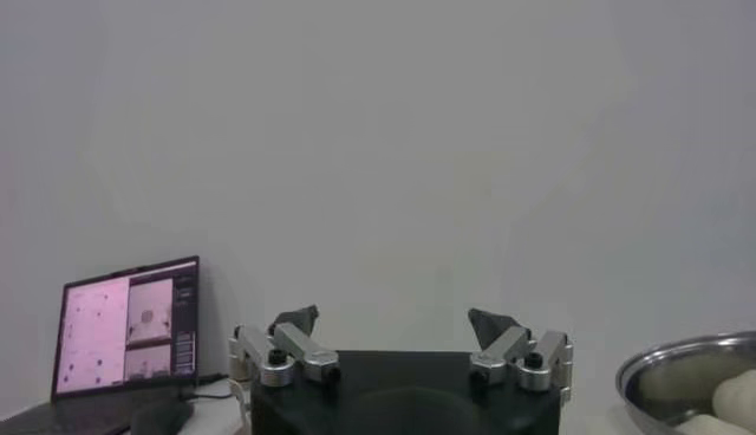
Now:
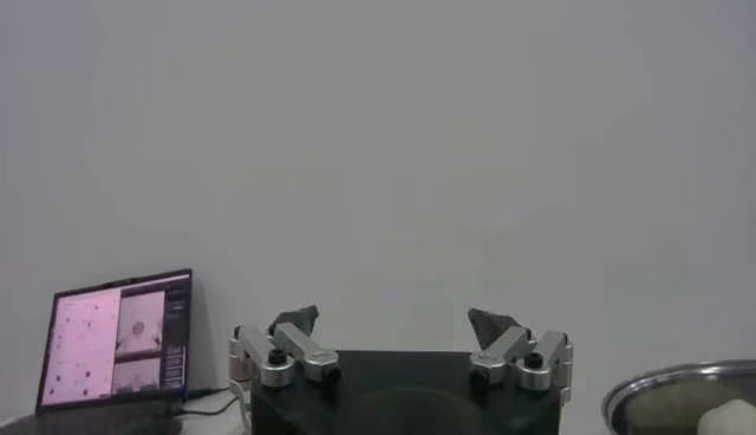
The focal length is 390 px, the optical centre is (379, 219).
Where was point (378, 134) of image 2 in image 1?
[382, 114]
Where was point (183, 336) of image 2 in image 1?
[192, 322]
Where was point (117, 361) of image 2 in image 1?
[128, 348]
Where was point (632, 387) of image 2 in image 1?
[646, 359]
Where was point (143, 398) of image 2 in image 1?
[155, 384]
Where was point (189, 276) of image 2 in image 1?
[196, 263]
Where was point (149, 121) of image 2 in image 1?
[150, 109]
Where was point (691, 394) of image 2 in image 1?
[707, 366]
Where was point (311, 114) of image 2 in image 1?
[313, 96]
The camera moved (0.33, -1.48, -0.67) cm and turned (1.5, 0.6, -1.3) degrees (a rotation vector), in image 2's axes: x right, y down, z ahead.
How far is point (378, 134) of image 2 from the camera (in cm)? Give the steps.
Match in image 1: (382, 114)
Lens distortion: small
Without the rotation = (382, 114) rotated by (-1.5, -0.6, 1.3) degrees = (380, 125)
Disparity in y = 125 - 134 = -9 px, too small to triangulate
Estimated depth: about 74.7 cm
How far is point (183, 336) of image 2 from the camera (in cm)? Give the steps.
Match in image 1: (192, 322)
Lens distortion: small
Without the rotation = (192, 322) rotated by (-1.5, -0.6, 1.3) degrees = (183, 329)
Disparity in y = 329 - 336 = -7 px, too small to triangulate
Estimated depth: about 77.5 cm
